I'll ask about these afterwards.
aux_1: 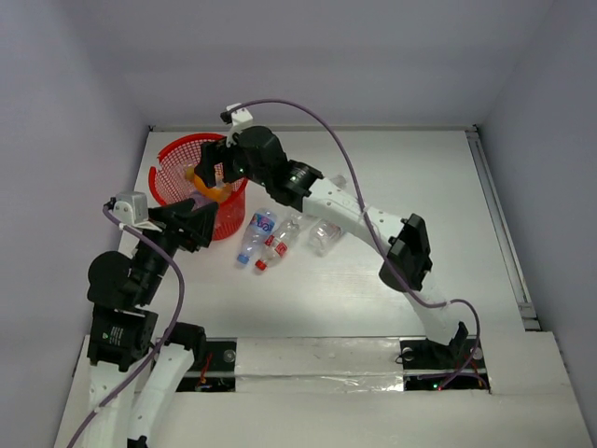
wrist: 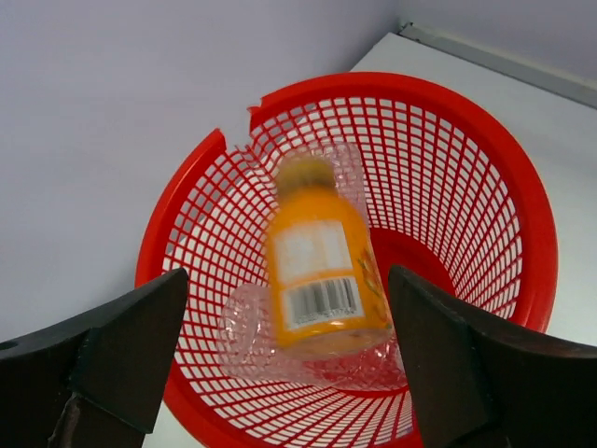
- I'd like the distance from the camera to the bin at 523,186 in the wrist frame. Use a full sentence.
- The depth of the bin at 523,186 in the wrist frame is 189 mm.
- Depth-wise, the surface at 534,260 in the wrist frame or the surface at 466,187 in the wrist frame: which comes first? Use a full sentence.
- Of the surface at 534,260 in the wrist frame and the surface at 466,187 in the wrist frame, the one in front from the camera's view is the surface at 534,260 in the wrist frame.
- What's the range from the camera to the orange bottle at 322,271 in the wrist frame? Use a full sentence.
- The estimated depth of the orange bottle at 322,271 in the wrist frame from the camera is 201 mm.
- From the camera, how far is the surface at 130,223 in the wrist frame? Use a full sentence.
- In camera coordinates, the surface at 130,223 in the wrist frame has a depth of 486 mm.
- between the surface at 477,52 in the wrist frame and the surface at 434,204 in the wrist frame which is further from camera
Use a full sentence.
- Of the surface at 477,52 in the wrist frame and the surface at 434,204 in the wrist frame, the one farther from the camera is the surface at 477,52 in the wrist frame.
